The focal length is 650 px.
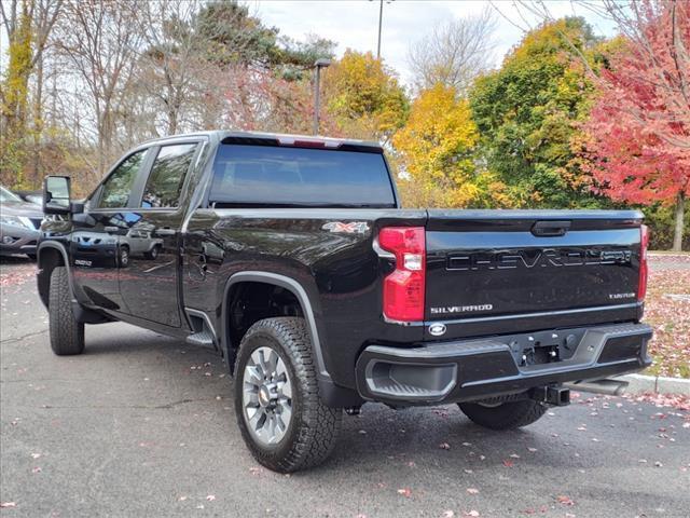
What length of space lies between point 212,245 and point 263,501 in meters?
1.61

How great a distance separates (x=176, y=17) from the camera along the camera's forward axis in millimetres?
18062

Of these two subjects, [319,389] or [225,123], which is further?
[225,123]

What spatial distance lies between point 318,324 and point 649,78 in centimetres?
404

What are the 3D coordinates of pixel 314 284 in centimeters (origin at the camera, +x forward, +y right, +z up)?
(332, -16, -13)

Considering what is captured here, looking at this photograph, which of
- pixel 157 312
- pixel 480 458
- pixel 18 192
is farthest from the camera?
pixel 18 192

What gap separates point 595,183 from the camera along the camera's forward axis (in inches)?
1146

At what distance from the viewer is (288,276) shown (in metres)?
3.51

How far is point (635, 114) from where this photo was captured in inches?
234

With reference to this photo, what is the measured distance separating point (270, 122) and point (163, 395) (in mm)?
19054

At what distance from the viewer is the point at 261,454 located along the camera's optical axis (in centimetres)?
369

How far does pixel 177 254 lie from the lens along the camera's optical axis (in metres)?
4.49

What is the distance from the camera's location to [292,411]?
136 inches

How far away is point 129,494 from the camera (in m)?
3.38

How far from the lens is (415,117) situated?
101ft

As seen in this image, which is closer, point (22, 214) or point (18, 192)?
point (22, 214)

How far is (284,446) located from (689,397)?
3.56 metres

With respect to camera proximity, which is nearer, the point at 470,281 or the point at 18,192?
the point at 470,281

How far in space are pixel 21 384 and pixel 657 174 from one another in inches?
824

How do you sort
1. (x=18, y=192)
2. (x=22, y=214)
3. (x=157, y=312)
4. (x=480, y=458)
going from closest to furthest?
(x=480, y=458)
(x=157, y=312)
(x=22, y=214)
(x=18, y=192)

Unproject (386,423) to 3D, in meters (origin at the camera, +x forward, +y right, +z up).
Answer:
(4.59, 0.30, -1.17)

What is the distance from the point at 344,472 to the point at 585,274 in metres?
1.74

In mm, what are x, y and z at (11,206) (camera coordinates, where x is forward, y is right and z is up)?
(13961, -7221, 1132)
